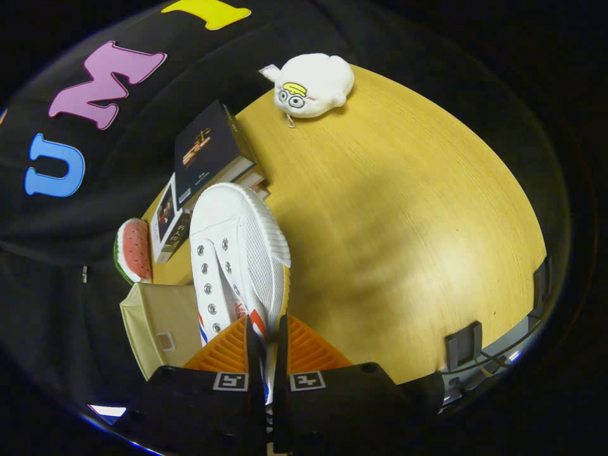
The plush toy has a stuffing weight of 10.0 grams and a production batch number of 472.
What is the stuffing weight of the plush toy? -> 10.0 grams
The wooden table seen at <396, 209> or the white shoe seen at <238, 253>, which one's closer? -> The white shoe.
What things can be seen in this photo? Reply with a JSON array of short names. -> ["white shoe", "white plush toy", "dark book", "watermelon slice toy", "beige box or pouch", "colourful letters", "wooden table", "gripper with orange fingers"]
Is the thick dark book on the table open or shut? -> The thick dark book is shut.
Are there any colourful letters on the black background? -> Yes, there are colourful letters on the black background.
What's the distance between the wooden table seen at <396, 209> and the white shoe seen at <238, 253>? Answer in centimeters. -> 23.8 cm.
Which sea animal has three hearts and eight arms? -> An octopus
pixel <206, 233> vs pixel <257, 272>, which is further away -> Pixel <206, 233>.
